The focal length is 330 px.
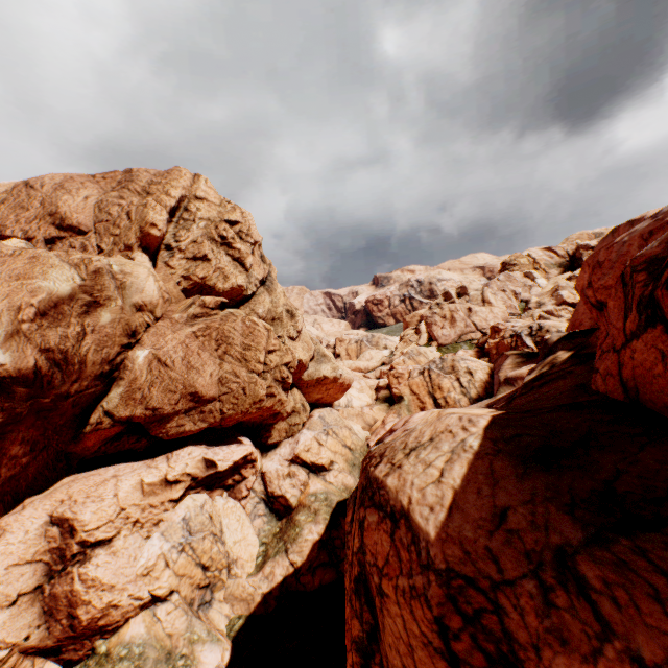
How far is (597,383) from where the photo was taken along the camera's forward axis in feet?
42.8

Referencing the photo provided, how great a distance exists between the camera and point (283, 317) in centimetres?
3136

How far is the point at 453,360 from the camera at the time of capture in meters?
39.9

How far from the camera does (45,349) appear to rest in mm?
15578

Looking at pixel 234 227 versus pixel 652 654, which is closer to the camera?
pixel 652 654

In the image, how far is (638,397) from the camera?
10.5m

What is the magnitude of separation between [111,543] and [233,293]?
1885cm

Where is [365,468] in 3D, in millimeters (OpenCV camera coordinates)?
(1246, 5249, 13070)

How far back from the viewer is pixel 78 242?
82.3ft

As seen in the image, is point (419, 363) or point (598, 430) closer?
point (598, 430)

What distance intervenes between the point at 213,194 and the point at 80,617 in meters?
30.2

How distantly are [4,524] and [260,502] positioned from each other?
645 inches

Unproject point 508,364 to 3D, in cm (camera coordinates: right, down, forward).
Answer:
(1711, 301, 3269)

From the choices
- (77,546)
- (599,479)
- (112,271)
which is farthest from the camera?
(112,271)

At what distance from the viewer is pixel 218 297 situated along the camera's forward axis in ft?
88.9

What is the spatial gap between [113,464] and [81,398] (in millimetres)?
6834

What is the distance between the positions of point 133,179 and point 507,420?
108 feet

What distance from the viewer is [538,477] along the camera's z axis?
836 centimetres

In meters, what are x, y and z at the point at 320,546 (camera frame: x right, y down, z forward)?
(-0.94, 15.26, 24.00)

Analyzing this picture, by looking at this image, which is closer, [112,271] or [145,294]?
[112,271]

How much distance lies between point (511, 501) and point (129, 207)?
29.8 metres

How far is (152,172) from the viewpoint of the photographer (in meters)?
29.7

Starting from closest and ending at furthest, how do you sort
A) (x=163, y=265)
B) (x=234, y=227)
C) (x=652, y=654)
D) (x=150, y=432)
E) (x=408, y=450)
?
1. (x=652, y=654)
2. (x=408, y=450)
3. (x=150, y=432)
4. (x=163, y=265)
5. (x=234, y=227)
